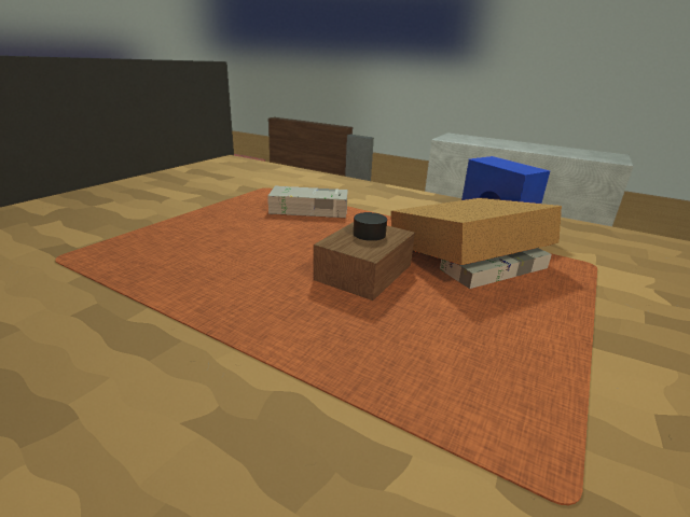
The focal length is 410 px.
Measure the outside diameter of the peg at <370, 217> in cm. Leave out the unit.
3.4
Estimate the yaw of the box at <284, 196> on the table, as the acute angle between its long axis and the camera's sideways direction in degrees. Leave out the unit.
2
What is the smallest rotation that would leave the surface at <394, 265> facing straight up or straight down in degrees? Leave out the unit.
90
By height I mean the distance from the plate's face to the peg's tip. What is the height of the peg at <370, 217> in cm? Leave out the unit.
1.8
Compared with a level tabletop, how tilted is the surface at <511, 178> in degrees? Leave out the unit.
89
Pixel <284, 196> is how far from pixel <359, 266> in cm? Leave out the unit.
23.5
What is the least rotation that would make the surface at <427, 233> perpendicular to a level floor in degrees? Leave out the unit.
0
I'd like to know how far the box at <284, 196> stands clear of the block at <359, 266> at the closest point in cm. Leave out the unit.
10.6
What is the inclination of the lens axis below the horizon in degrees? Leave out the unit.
26
